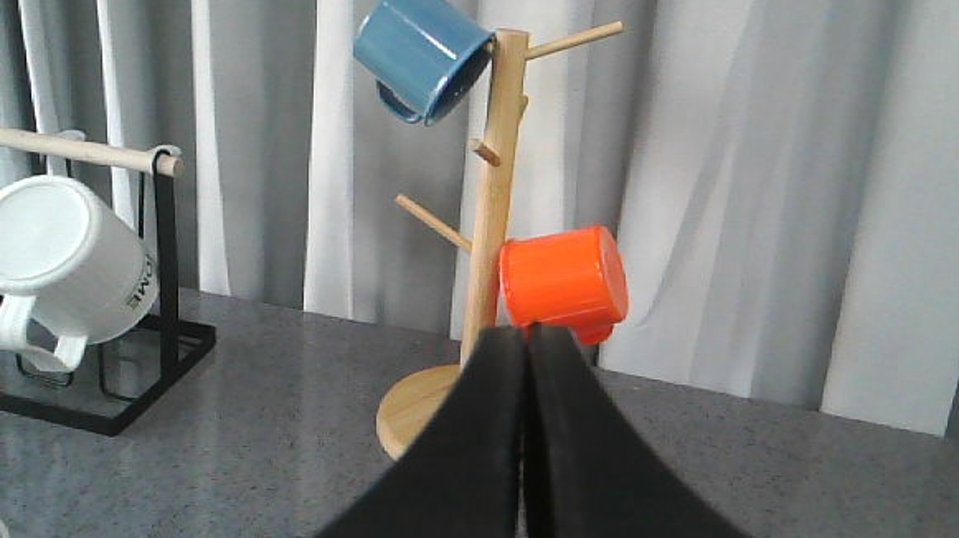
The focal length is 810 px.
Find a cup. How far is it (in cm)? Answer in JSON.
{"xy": [78, 274], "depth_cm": 48.9}
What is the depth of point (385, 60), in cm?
50.9
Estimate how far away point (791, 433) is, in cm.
63.7
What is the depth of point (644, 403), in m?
0.652
